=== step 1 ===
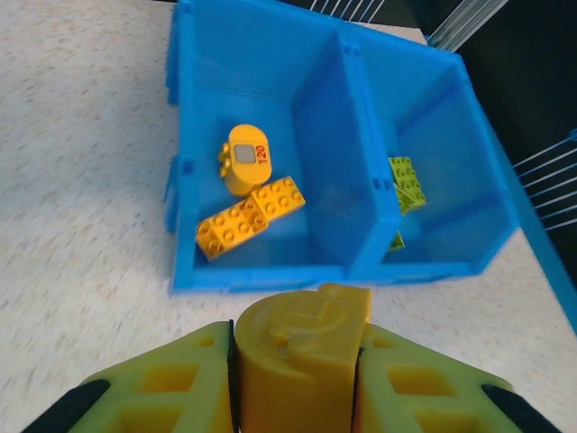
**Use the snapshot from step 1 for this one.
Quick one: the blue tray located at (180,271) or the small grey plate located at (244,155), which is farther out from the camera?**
The small grey plate, by depth.

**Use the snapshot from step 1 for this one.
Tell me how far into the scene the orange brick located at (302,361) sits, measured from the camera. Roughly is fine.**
I'd say 70 mm.

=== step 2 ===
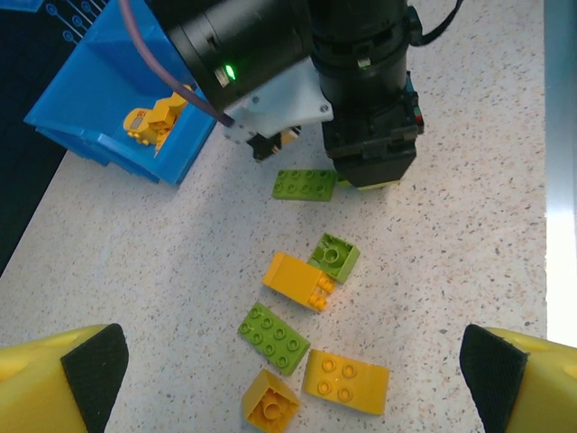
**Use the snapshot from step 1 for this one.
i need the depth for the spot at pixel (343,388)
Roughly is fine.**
Roughly 69 mm from the viewpoint.

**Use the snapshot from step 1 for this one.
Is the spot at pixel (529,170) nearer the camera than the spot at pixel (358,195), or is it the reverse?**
I'd say the spot at pixel (358,195).

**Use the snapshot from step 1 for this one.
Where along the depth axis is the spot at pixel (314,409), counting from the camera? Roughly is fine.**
It's about 71 mm away.

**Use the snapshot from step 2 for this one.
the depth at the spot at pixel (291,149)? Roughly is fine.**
The camera is 395 mm from the spot at pixel (291,149).

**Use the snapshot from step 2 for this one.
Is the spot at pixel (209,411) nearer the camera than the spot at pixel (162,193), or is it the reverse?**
The spot at pixel (209,411), it seems.

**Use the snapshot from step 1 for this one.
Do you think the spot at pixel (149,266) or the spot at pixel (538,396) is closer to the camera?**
Looks like the spot at pixel (149,266).

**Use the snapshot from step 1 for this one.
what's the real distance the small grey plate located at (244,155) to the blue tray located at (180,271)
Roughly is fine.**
Approximately 135 mm.

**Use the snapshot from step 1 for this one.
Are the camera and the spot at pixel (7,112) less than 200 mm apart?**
no

